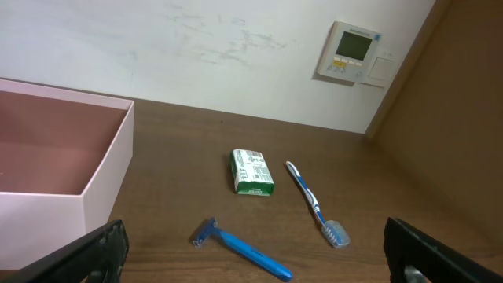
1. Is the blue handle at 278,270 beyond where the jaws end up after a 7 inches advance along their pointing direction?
no
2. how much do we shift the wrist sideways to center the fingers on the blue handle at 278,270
right 31 millimetres
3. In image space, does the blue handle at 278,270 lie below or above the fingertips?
below
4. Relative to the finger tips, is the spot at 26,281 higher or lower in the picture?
lower
